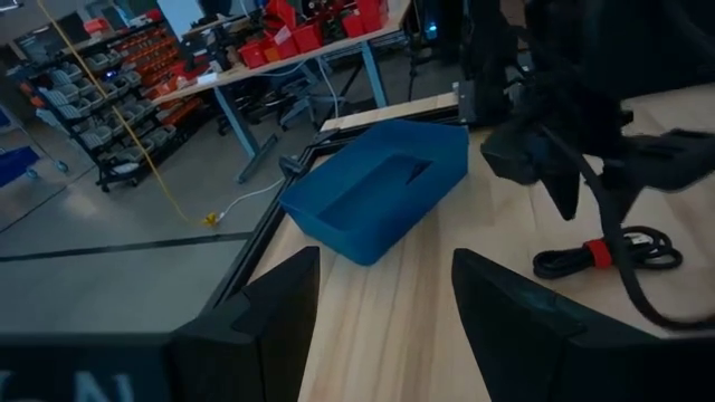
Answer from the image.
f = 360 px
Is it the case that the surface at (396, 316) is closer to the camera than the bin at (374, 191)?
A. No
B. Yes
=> B.
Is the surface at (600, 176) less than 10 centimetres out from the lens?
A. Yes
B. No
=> B.
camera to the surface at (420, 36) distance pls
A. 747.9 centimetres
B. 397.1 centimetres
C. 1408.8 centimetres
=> B.
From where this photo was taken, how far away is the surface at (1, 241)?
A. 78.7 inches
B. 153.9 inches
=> B.
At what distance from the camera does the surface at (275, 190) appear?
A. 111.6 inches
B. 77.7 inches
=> A.
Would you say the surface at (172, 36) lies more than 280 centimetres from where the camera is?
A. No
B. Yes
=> B.
